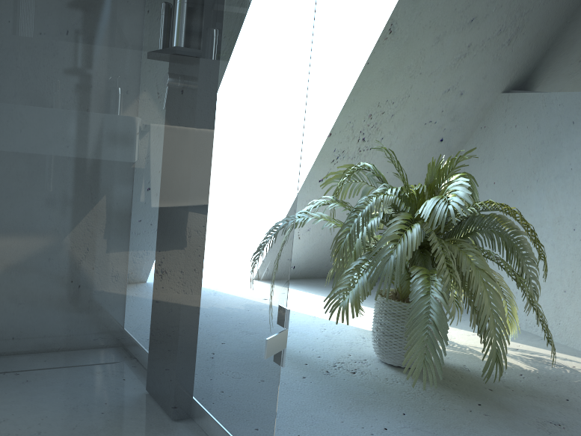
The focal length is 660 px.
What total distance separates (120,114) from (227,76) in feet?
0.94

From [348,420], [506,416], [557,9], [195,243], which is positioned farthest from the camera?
[557,9]

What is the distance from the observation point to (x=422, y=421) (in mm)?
2122

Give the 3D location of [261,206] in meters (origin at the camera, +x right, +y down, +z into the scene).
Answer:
(-0.06, -0.02, 1.34)

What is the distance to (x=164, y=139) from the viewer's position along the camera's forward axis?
1.01m

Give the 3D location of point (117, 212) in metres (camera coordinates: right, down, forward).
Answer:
(-0.24, -0.01, 0.94)

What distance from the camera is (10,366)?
0.80m

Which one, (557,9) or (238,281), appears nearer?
(238,281)

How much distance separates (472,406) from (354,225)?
76 centimetres

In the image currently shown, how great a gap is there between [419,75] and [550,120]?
70cm

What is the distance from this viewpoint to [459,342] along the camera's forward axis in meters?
3.09

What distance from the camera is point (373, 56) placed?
10.2ft

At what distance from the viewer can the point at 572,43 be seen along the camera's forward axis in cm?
336

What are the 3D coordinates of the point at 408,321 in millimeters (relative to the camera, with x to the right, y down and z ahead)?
(380, 334, 2120)

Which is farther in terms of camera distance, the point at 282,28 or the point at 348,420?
the point at 348,420

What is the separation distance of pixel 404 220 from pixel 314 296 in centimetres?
144

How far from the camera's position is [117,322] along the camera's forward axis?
3.18 feet

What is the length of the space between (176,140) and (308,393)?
145 cm

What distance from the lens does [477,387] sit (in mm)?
2493

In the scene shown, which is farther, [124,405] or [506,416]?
[506,416]

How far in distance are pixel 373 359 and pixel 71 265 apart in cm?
202

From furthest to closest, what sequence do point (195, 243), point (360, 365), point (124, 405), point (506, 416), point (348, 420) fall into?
1. point (360, 365)
2. point (506, 416)
3. point (348, 420)
4. point (195, 243)
5. point (124, 405)

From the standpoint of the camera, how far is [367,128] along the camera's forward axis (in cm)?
343
